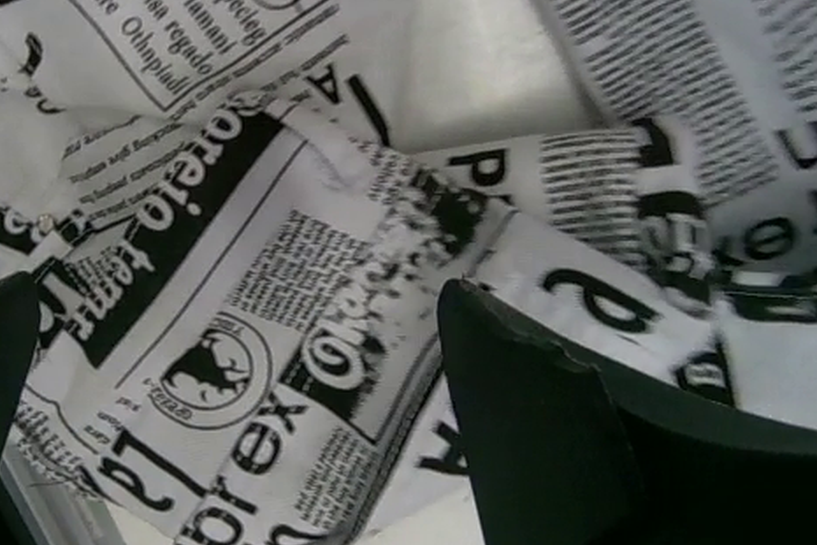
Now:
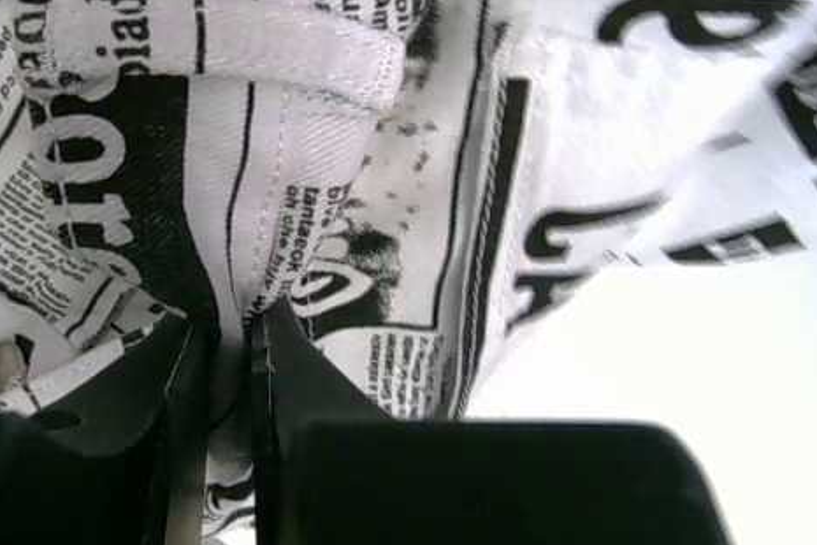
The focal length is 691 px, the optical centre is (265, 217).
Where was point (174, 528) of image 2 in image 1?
on the gripper
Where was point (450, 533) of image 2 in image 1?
on the gripper
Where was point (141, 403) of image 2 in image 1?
on the gripper
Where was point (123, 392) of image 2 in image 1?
on the gripper
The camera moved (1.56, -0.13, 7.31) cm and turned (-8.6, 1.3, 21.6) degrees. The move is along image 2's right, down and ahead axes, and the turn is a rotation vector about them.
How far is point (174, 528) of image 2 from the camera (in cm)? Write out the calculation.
Same point in image 1: it moves with the camera, so can't triangulate
Depth ≈ 8.9 cm
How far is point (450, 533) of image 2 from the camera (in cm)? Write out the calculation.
Same point in image 1: it moves with the camera, so can't triangulate
Depth ≈ 3.1 cm
